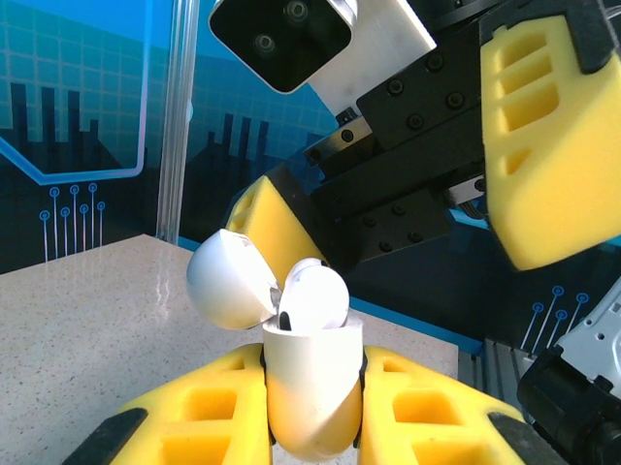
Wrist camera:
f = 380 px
Query: Compare the spot at pixel (157, 88) with the spot at pixel (568, 231): which one is closer to the camera?
Result: The spot at pixel (568, 231).
Query: Distance between the spot at pixel (461, 301) and the white charging case at (311, 387) please
(in metres)
Result: 0.691 meters.
Query: From where this photo was taken, how far away is the white charging case at (311, 387) (metres)?
Result: 0.070 meters.
Query: For this image, determine the depth of the spot at pixel (461, 301). (in metres)
Result: 0.694 meters.
Query: So how far away from us is the spot at pixel (286, 358) in this picture (metres)?
Result: 0.071 meters.
Query: Which of the spot at pixel (313, 156) and the spot at pixel (588, 216) is at the greater distance from the camera?
Result: The spot at pixel (313, 156).
Query: In this picture, how far from the camera is the spot at pixel (451, 368) (metres)?
Result: 0.580 meters.
